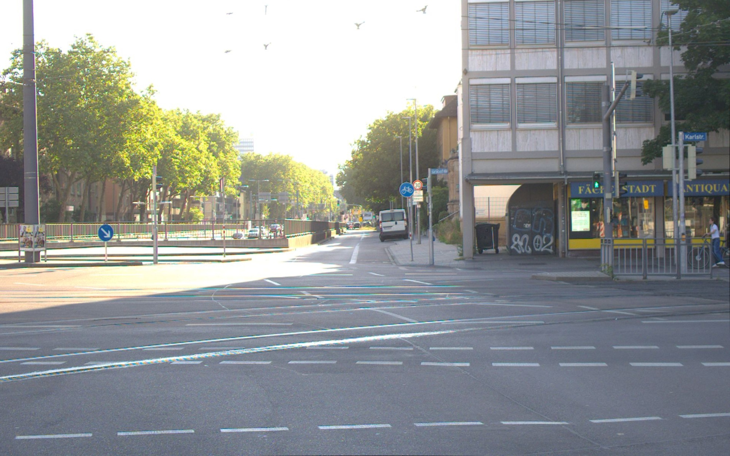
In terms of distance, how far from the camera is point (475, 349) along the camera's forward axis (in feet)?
49.8

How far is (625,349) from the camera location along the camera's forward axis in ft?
48.9

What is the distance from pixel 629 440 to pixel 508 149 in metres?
40.8

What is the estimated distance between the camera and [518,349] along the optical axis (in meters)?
14.9

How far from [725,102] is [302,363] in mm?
35829

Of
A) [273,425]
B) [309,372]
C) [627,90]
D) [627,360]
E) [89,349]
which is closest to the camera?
[273,425]

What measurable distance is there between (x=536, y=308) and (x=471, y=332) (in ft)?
14.3

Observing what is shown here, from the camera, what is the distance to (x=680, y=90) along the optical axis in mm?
47377

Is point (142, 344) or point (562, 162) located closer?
point (142, 344)

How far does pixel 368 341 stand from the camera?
16.1 metres

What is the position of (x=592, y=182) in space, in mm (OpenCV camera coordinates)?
(8411, -1473, 47710)

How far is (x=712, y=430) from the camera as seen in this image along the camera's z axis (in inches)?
374

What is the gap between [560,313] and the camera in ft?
67.2

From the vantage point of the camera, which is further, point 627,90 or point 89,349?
point 627,90

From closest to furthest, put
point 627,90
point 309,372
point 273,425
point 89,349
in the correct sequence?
point 273,425, point 309,372, point 89,349, point 627,90

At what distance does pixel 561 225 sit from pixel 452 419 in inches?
1704

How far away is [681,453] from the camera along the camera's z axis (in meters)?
8.66

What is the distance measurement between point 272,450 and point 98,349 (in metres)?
7.30

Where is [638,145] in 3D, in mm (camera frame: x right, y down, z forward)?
(10399, -2908, 49084)

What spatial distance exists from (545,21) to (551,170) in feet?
18.4

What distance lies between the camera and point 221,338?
1671cm

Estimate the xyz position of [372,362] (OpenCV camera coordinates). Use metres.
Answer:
(0.11, 1.46, 13.73)

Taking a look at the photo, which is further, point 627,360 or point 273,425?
point 627,360
